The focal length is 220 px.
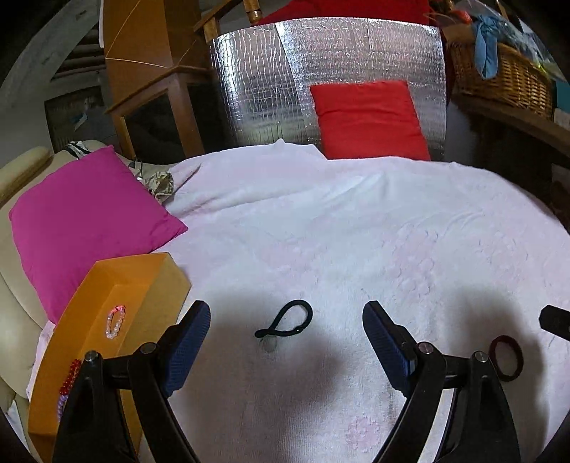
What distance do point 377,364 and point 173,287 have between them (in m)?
0.24

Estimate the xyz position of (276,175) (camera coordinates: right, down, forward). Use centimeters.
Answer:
(-1.8, -16.3, 49.6)

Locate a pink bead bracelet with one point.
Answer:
(116, 322)

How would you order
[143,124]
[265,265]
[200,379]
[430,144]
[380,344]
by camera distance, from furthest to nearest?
1. [430,144]
2. [143,124]
3. [265,265]
4. [200,379]
5. [380,344]

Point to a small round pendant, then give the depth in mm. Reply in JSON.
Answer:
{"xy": [269, 343], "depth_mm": 200}

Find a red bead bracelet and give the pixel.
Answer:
(70, 376)

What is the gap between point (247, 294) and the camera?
0.833 ft

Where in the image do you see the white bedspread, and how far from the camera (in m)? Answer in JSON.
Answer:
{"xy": [356, 232], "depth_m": 0.308}

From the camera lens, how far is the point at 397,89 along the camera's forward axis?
613 mm

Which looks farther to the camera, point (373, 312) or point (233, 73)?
point (233, 73)

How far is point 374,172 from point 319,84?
1.721 feet

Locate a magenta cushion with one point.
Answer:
(89, 221)

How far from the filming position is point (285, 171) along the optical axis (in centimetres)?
49.9

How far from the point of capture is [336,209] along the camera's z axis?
0.37 metres

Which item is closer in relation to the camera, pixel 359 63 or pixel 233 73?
pixel 359 63

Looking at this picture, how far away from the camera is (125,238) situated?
340mm

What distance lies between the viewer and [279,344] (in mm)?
198

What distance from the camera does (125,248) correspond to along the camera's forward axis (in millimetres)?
337

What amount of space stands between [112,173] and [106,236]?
17.2cm

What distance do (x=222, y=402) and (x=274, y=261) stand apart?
18.8 centimetres

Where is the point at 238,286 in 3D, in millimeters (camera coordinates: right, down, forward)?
(-57, 52, 267)

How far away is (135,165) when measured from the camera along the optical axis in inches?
22.57

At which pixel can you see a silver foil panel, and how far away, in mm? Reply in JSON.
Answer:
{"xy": [267, 89], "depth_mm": 742}
